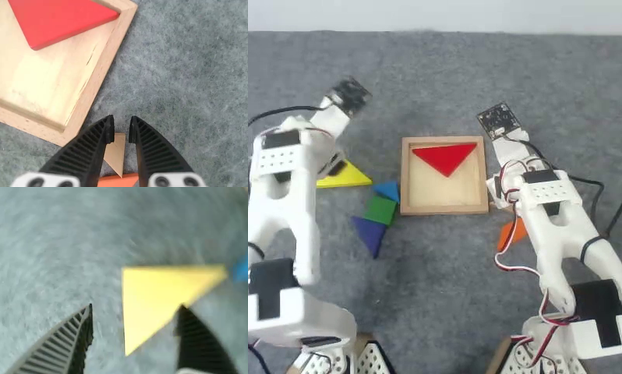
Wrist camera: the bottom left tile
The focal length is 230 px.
Prompt: Work out how far pixel (122, 360) is from the camera's viewpoint. A rough figure will do.
Response: approximately 7 inches

Prompt: Answer this for the image: pixel (85, 318) closer to the camera than the yellow triangle near (161, 292)?
Response: yes

Prompt: How big is the depth gap between pixel (134, 360) and pixel (237, 351)? A rough figure will do.
Response: approximately 1 inch

Prompt: Guess how far pixel (74, 353) is from the lens. A rough figure will do.
Response: approximately 4 inches

